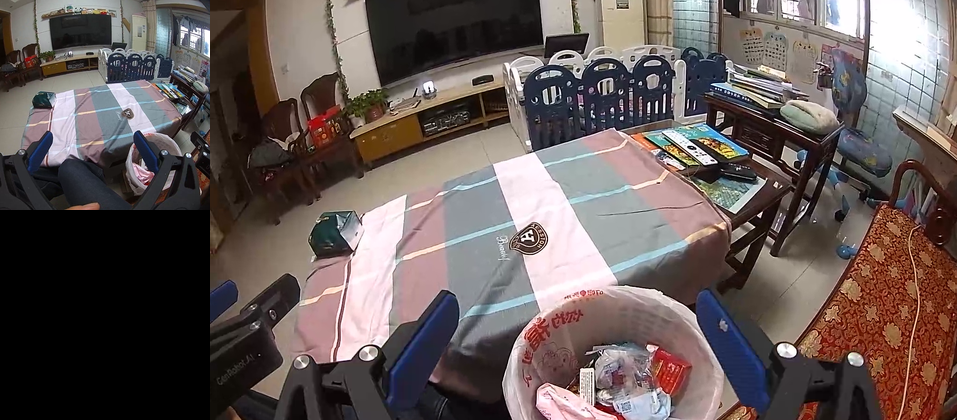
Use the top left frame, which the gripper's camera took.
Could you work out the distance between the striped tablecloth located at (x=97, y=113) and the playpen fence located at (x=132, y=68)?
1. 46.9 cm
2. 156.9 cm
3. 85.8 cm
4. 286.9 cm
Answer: 2.
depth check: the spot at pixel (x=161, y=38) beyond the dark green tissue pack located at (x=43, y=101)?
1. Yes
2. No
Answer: 1.
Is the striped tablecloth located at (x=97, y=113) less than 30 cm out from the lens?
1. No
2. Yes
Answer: 1.
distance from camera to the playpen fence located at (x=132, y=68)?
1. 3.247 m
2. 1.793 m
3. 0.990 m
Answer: 2.
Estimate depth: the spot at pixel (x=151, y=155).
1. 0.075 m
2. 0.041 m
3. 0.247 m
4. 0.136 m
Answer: 1.
